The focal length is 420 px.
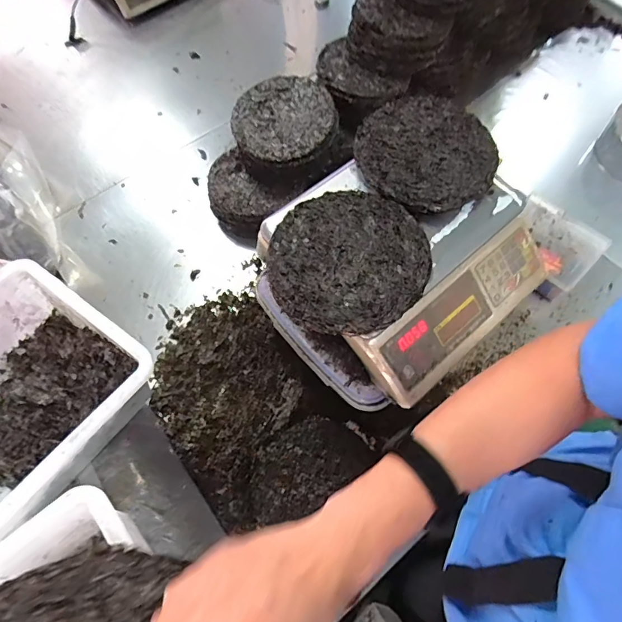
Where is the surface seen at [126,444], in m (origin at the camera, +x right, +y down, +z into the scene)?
(-0.259, 0.188, 0.604)

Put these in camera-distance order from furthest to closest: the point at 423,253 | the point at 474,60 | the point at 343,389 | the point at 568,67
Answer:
the point at 568,67 → the point at 474,60 → the point at 343,389 → the point at 423,253

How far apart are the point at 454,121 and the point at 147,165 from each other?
0.762 meters

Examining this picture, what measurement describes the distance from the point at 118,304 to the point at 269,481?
1.595ft

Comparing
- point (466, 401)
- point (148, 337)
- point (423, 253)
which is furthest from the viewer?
point (148, 337)

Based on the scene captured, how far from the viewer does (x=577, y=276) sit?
79.1 centimetres

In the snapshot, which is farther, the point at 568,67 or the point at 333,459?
the point at 568,67

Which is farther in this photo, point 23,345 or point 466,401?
point 23,345

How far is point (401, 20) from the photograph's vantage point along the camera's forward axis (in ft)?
2.754

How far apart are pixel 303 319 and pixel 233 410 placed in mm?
336

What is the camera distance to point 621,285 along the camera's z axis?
32.94 inches

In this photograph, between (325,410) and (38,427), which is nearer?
(38,427)

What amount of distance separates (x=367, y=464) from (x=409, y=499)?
0.432 m

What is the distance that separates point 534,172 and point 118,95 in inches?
51.33

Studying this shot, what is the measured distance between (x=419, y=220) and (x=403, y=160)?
0.095 metres

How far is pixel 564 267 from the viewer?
793 mm

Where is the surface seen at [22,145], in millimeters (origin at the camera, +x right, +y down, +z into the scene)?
(-675, -388, 1006)

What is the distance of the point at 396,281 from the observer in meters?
0.523

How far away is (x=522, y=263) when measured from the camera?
631 millimetres

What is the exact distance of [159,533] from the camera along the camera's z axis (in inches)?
21.85

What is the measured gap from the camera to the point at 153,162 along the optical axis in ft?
3.465

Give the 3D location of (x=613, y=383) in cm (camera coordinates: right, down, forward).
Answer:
(20.2, 4.9, 27.2)

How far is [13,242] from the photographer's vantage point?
2.852ft
